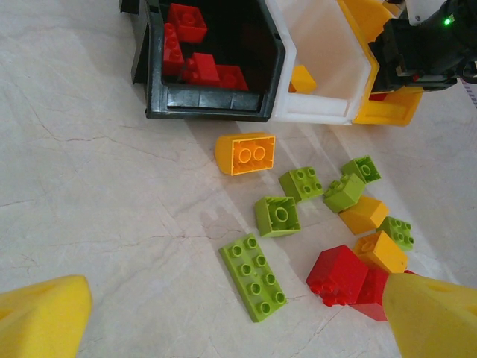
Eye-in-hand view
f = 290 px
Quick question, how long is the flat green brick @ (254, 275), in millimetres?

62

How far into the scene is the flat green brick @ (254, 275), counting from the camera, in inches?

9.2

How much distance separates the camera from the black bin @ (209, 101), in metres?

0.243

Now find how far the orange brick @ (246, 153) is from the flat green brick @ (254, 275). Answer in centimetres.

10.5

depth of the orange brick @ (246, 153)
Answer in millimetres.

263

